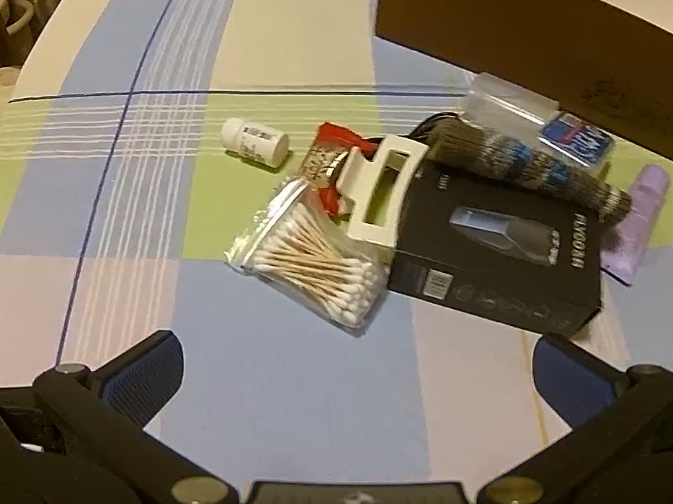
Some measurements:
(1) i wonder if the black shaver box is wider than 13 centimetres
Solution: No
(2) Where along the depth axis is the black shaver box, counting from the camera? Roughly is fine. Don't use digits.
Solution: Thirty-one centimetres
